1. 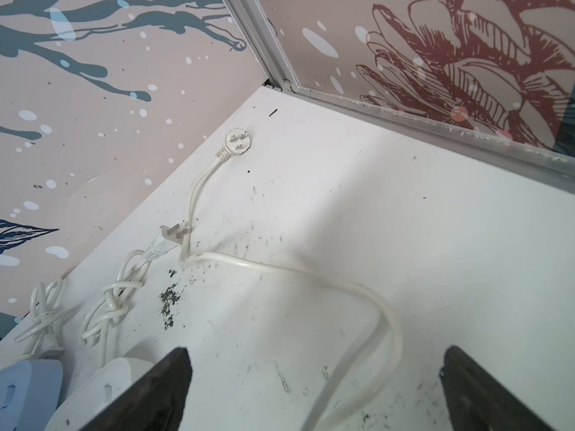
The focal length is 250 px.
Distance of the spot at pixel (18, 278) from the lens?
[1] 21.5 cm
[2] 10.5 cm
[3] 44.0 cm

[3]

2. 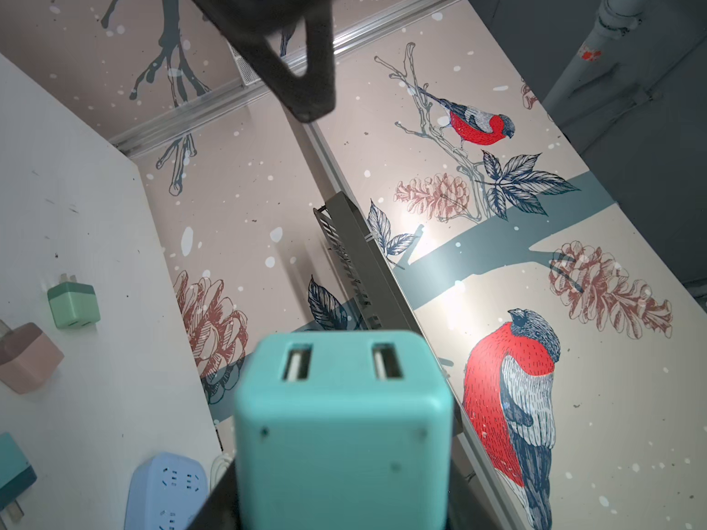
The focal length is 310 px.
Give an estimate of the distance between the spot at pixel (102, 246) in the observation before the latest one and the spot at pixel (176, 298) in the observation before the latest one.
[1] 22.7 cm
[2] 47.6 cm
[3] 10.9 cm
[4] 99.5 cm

[1]

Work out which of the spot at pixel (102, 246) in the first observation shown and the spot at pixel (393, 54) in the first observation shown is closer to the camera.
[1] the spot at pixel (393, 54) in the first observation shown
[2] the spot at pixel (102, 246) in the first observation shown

[1]

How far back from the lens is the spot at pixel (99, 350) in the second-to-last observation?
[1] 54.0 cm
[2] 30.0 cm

[2]

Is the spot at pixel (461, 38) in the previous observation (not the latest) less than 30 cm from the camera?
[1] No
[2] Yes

[2]

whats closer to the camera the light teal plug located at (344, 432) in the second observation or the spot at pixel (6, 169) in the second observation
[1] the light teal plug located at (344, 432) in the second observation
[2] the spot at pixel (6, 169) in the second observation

[1]

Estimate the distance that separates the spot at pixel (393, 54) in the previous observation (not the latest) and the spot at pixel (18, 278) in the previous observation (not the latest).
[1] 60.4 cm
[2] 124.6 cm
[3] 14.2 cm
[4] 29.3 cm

[1]

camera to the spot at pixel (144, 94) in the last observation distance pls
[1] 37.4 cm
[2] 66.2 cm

[2]

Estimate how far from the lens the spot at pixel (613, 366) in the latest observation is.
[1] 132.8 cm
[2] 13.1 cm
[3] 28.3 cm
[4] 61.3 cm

[4]

